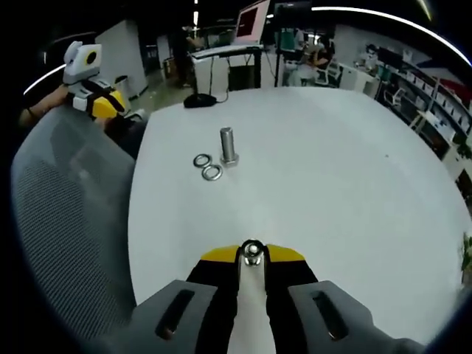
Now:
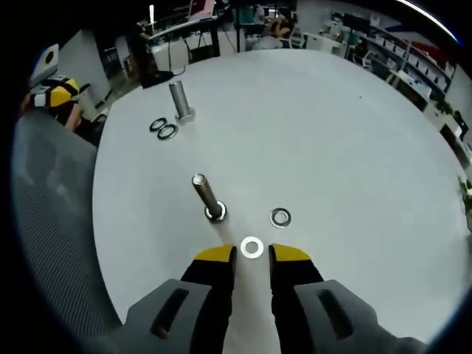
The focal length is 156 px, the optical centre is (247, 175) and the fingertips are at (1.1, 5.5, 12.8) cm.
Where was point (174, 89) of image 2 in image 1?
[224, 137]
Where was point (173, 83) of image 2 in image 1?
[225, 132]
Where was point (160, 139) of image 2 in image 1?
[204, 177]
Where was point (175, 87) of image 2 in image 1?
[225, 135]
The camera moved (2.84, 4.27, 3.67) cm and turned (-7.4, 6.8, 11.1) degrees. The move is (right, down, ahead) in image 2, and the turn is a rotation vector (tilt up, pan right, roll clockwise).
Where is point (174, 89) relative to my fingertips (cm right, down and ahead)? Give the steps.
Same point in image 1: (224, 137)
Lens distortion: too large to triangulate
Estimated depth ≈ 17.4 cm
Right of the camera ≈ -10.0 cm
Down from the camera ≈ -11.9 cm
Offset = (right, down, depth) - fingertips = (-10.0, -11.9, 17.4) - (1.1, 5.5, 12.8) = (-11.1, -17.4, 4.6) cm
If I closed now, would that point be between the fingertips? no
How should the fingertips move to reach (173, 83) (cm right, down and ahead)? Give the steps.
Same point in image 1: (225, 132)
Lens distortion: too large to triangulate
Estimated depth ≈ 16.8 cm
Right of the camera ≈ -10.0 cm
Down from the camera ≈ -12.6 cm
Offset = (right, down, depth) - fingertips = (-10.0, -12.6, 16.8) - (1.1, 5.5, 12.8) = (-11.1, -18.1, 4.0) cm
If I closed now, would that point be between the fingertips? no
